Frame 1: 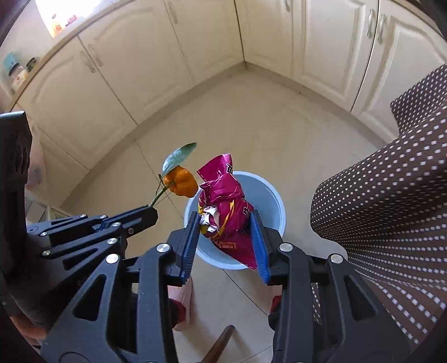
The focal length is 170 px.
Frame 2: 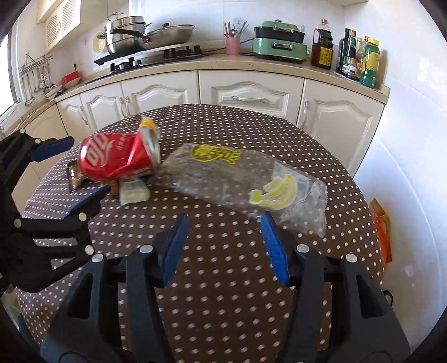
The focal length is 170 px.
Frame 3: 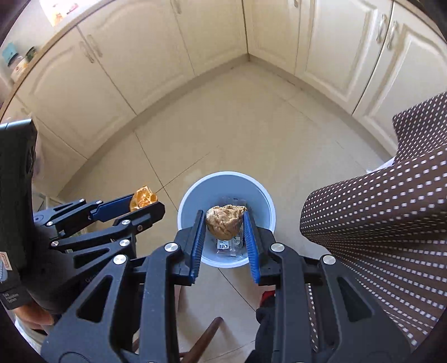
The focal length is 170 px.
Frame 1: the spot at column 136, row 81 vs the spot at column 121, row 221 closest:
the spot at column 121, row 221
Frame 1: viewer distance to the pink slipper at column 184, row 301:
18 inches
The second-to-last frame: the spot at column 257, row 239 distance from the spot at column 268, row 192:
2 inches
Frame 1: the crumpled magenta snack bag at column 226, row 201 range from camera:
4 inches
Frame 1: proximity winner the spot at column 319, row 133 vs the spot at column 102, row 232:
the spot at column 102, row 232
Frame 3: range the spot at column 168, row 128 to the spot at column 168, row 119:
3 inches
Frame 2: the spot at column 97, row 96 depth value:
28 inches
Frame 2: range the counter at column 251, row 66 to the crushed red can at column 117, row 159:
22 inches
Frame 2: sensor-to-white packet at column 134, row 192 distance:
7 inches
